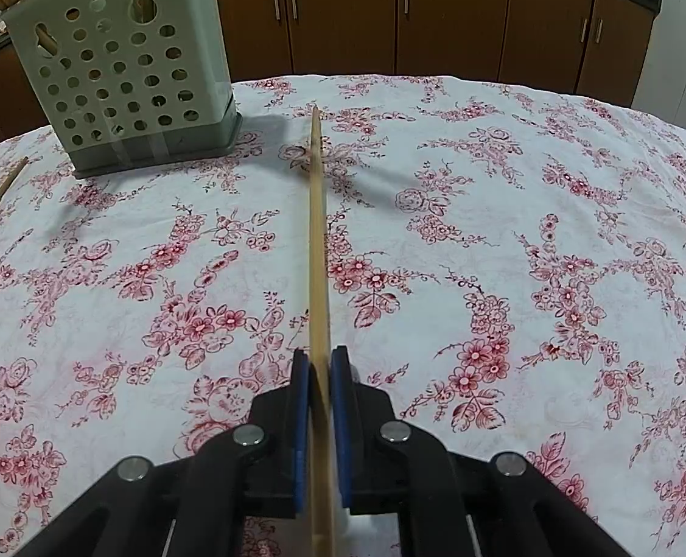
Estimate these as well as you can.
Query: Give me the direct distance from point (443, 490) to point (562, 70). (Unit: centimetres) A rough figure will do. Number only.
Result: 163
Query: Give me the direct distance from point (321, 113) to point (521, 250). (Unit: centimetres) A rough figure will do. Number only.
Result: 17
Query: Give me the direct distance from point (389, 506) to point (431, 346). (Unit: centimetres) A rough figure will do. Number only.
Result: 7
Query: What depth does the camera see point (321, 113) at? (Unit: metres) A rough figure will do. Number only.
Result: 0.25
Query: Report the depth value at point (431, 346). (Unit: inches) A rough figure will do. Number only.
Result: 5
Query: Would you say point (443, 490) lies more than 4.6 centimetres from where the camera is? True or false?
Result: true
